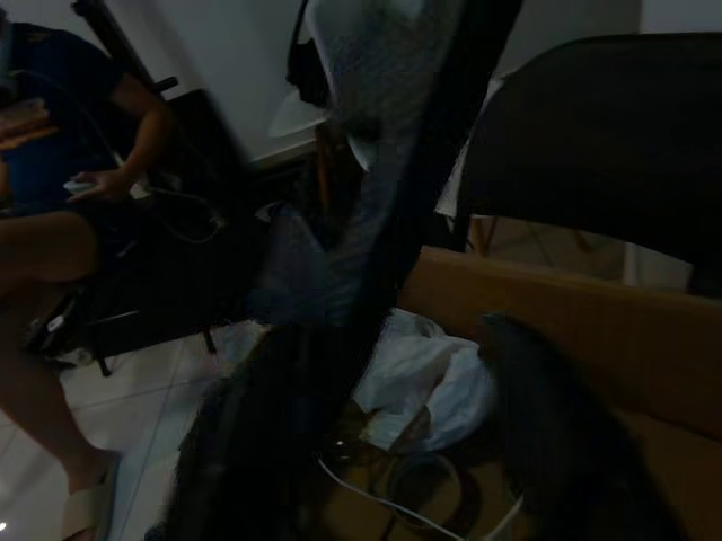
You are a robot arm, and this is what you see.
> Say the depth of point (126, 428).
Somewhere near 48.0 in.
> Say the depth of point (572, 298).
Somewhere near 15.1 in.
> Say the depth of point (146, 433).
Somewhere near 46.6 in.
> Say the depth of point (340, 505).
Somewhere near 18.6 in.
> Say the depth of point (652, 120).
Somewhere near 14.1 in.
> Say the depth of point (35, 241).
Somewhere near 35.3 in.
